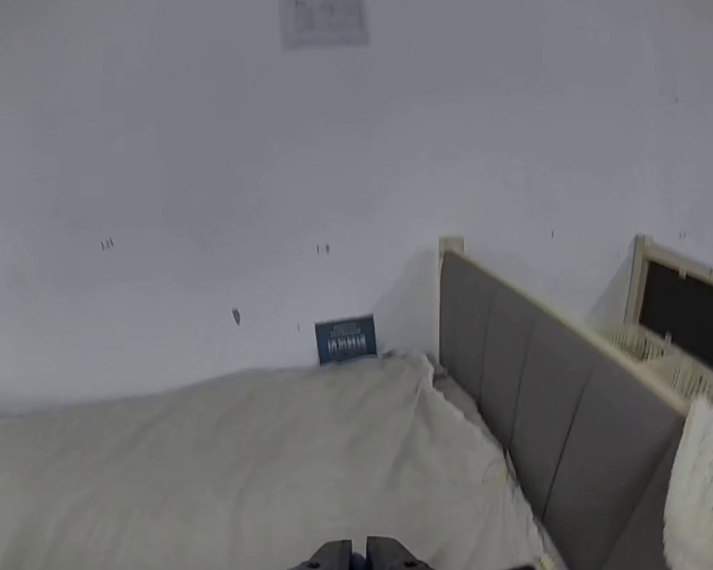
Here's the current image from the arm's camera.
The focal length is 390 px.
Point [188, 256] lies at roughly 40.7 in from the camera.
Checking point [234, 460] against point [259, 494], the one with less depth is point [259, 494].
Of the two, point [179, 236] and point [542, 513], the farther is point [179, 236].
